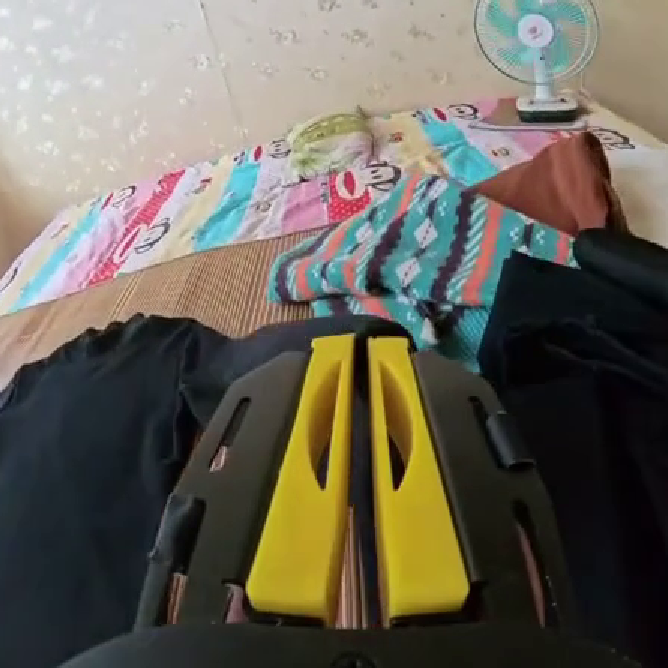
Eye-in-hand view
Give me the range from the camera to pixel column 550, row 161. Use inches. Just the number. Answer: 24.9
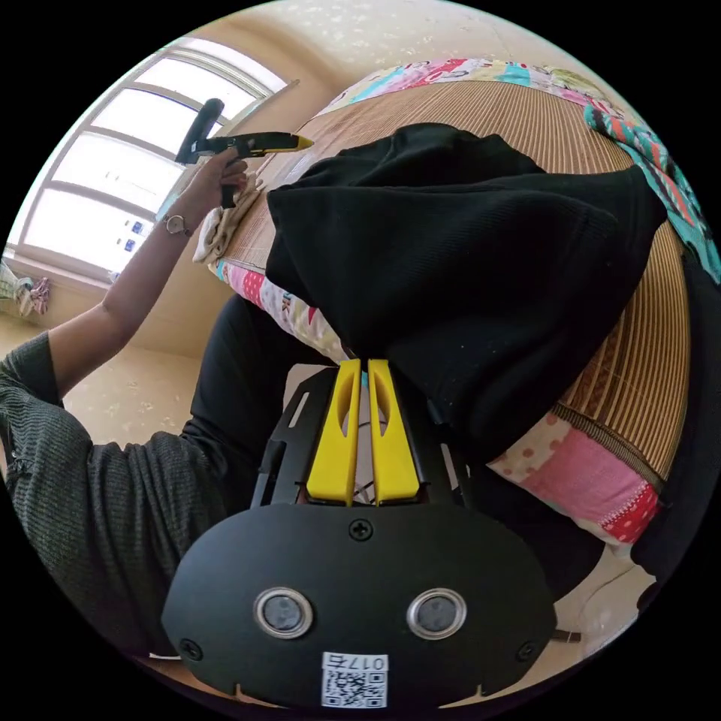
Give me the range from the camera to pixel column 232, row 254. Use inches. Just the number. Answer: 18.8
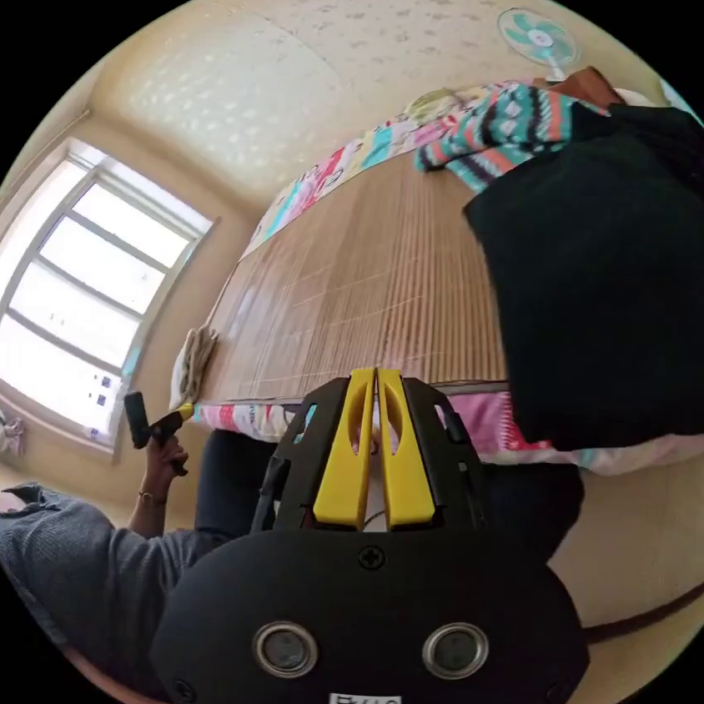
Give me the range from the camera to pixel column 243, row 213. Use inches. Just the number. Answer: 81.6
